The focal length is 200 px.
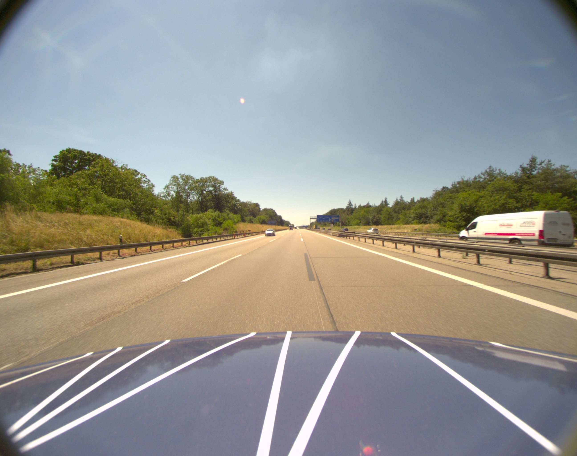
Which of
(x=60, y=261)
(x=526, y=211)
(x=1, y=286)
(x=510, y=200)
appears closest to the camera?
(x=1, y=286)

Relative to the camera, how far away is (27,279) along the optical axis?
7435 millimetres

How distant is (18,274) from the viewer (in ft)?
25.4

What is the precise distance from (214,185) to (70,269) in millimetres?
66949

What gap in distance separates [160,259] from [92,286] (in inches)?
229

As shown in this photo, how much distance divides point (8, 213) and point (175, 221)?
103 feet

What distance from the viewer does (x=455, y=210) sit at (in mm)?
50200

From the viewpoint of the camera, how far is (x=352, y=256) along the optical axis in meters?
11.3

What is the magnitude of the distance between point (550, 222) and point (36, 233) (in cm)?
2957

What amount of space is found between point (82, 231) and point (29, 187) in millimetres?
4397

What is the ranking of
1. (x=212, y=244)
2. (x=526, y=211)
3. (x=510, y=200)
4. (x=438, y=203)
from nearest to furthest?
(x=212, y=244), (x=526, y=211), (x=510, y=200), (x=438, y=203)

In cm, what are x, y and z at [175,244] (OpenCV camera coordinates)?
(-1087, 137, 1921)

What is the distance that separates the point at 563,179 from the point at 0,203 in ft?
235

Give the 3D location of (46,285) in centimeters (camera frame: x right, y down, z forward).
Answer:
(-788, 177, 657)

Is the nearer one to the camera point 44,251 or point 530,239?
point 44,251

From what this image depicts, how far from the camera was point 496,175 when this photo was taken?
52.3 m

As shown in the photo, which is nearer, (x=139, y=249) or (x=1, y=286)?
(x=1, y=286)

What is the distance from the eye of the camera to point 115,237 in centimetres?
1454

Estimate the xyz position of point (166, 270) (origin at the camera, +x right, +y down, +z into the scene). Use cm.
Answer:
(-501, 165, 823)

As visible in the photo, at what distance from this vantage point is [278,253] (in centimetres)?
1296

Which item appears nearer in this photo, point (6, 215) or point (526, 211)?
point (6, 215)

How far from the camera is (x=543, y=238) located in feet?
41.0

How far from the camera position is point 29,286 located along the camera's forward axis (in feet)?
21.2
